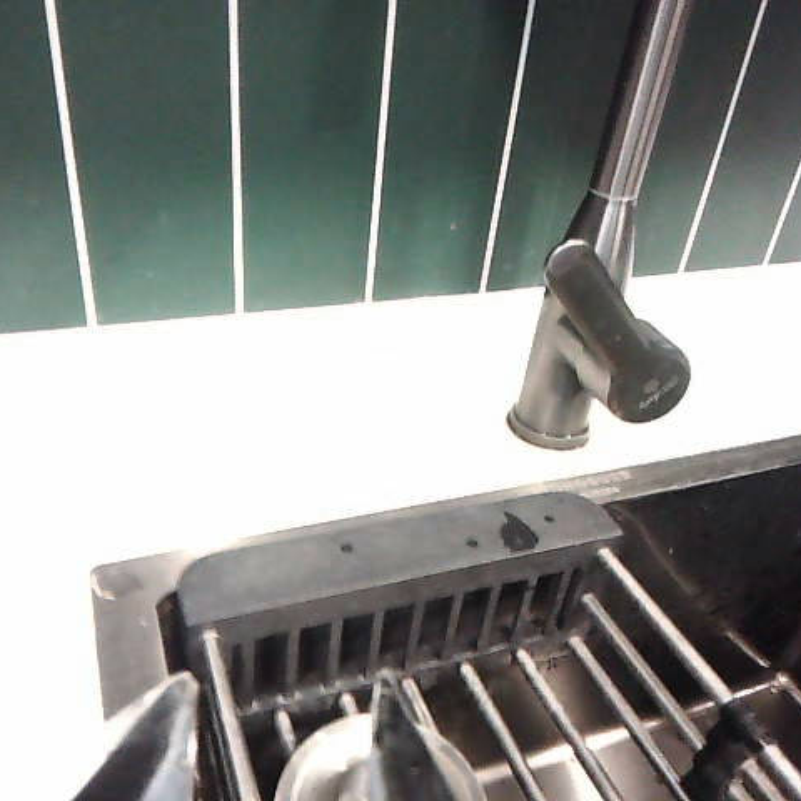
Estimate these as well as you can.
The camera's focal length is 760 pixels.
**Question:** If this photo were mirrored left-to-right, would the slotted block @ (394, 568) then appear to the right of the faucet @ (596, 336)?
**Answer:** yes

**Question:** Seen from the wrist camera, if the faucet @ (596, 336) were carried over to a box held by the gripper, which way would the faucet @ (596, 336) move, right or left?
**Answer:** left

